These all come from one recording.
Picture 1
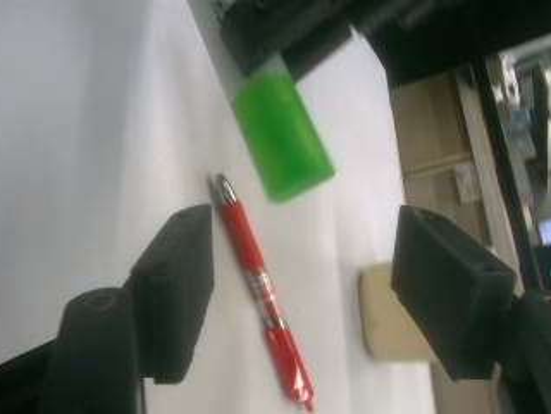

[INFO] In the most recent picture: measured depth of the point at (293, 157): 12 cm
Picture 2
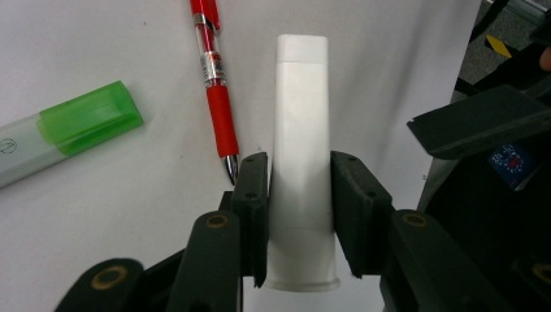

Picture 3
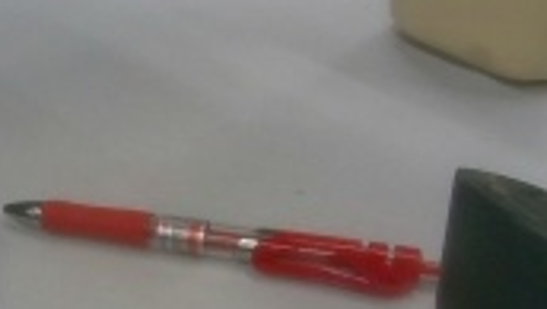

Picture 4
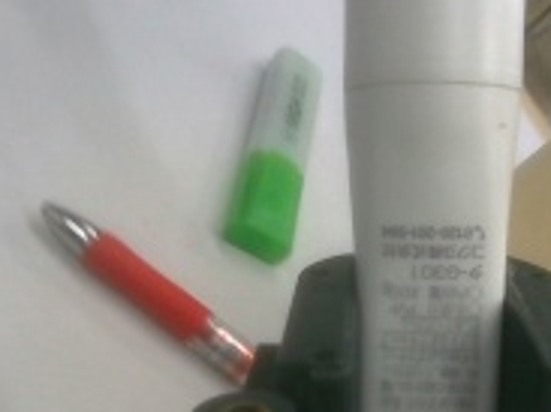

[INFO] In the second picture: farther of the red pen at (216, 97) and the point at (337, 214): the red pen at (216, 97)
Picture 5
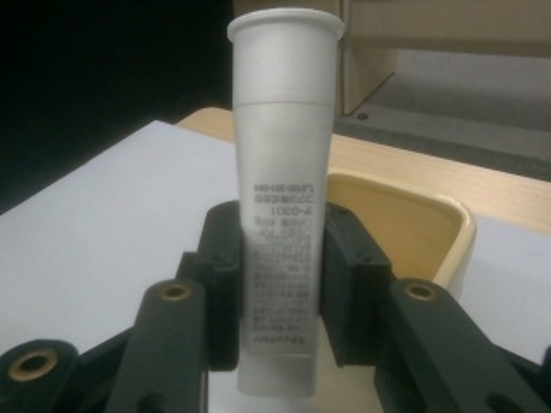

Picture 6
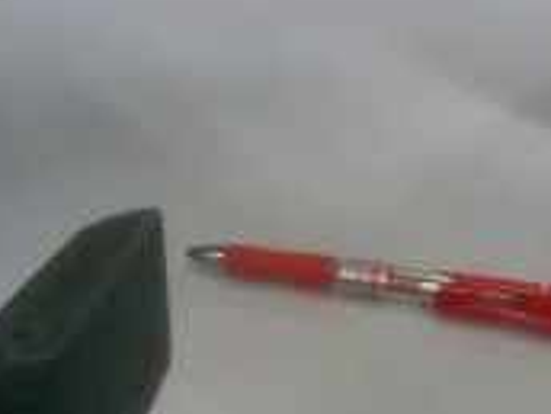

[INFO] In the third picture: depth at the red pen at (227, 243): 22 cm
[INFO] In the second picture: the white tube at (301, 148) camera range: 8 cm
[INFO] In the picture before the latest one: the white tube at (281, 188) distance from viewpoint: 9 cm
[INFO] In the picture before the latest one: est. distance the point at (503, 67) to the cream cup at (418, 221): 234 cm
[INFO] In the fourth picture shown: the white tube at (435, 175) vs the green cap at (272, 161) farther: the green cap
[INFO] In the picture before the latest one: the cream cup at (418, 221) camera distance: 19 cm
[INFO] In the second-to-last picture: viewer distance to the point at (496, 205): 36 cm
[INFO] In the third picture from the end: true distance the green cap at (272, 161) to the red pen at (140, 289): 8 cm
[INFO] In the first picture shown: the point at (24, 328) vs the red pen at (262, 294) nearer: the point at (24, 328)
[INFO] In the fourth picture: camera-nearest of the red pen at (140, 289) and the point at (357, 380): the point at (357, 380)
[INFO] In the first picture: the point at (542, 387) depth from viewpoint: 5 cm
